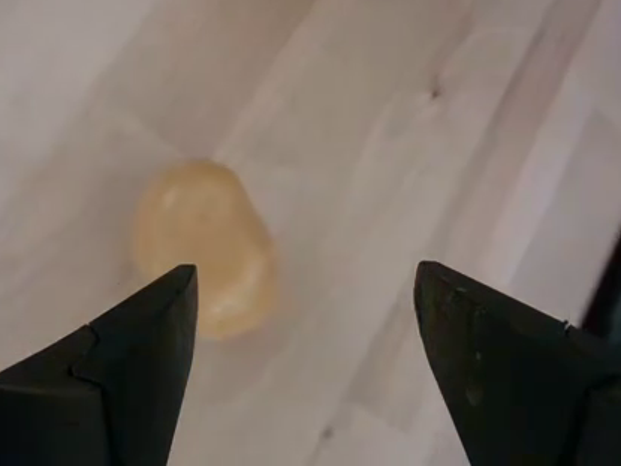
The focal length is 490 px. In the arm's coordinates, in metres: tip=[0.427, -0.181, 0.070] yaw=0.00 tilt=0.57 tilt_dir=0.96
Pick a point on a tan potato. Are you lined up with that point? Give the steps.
Tan potato: pixel (198, 225)
Spot straight below the gripper: (243, 278)
Gap right in the picture ≈ -0.014 m
Gap up in the picture ≈ 0.015 m
Picture right, in the arm's axes = (cos(yaw), sin(yaw)) = (cos(0.00), sin(0.00)) = (1.000, 0.000)
Picture up, in the arm's axes = (-sin(yaw), cos(yaw)) = (0.000, 1.000)
Move = gap right × picture right + gap up × picture up = -0.014 × (1.000, 0.000) + 0.015 × (0.000, 1.000) = (-0.014, 0.015) m
Target = tip + move = (0.427, -0.181) + (-0.014, 0.015) = (0.413, -0.166) m
Length of the move = √((-0.014)² + 0.015²) = 0.021 m
Lined up (within 0.02 m)? 0.021 ≥ 0.02, so no
